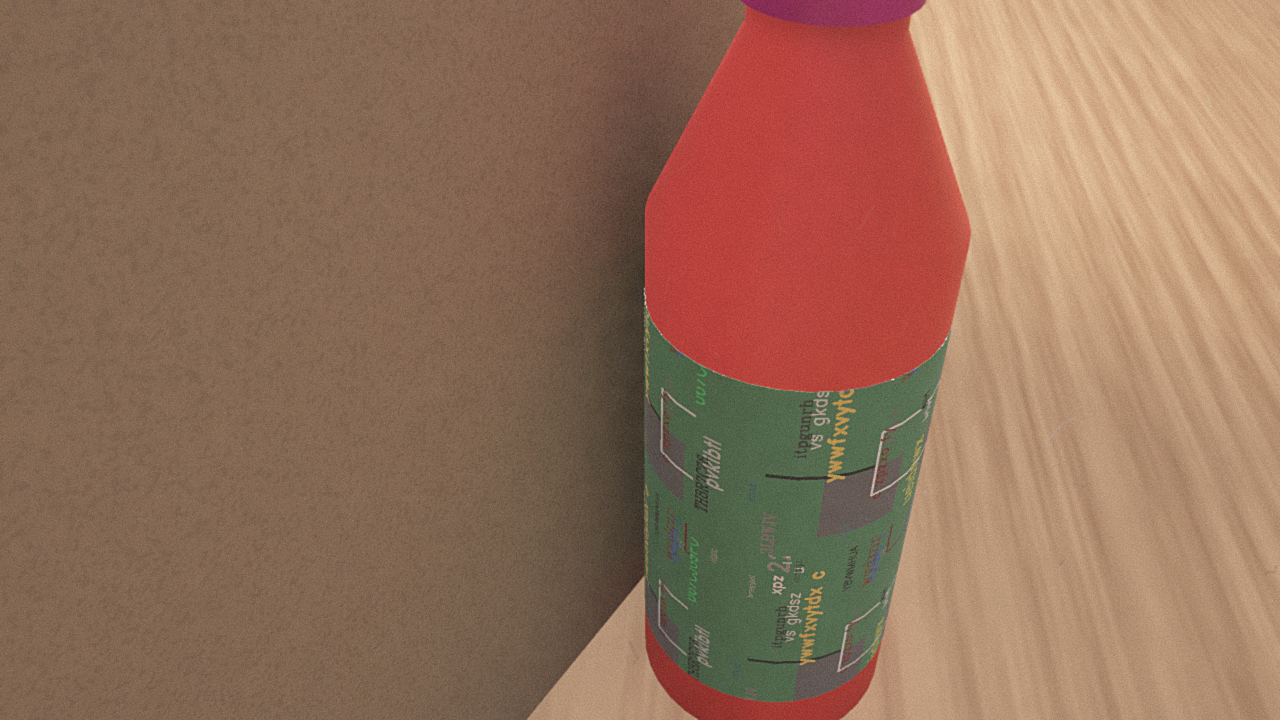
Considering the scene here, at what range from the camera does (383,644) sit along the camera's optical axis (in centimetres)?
18.9

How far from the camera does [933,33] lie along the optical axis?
57.4cm

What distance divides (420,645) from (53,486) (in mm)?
92

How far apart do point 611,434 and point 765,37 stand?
0.102 metres

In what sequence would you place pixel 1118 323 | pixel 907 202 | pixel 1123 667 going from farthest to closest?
pixel 1118 323 → pixel 1123 667 → pixel 907 202

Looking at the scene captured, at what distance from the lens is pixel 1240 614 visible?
0.276 meters

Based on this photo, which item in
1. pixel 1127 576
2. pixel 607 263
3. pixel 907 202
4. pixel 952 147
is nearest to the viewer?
pixel 907 202

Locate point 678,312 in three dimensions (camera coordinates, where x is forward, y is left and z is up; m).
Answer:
(0.187, -0.007, 0.008)

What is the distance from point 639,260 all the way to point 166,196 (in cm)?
11.5

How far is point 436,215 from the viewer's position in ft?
0.529

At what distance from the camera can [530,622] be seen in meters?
0.236

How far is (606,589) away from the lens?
10.51 inches

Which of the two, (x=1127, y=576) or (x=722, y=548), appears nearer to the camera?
(x=722, y=548)

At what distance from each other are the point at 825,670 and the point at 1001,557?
0.081 m

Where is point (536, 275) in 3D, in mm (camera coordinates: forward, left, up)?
(190, 18, 15)

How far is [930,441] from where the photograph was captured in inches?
12.86

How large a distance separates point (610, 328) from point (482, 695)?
3.25 inches

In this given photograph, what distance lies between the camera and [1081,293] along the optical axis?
38.7 centimetres

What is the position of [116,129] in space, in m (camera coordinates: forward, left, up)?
(0.112, 0.054, 0.024)

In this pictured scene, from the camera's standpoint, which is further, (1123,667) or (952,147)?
(952,147)

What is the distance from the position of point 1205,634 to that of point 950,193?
0.527 ft

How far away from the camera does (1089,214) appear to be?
42.9 centimetres
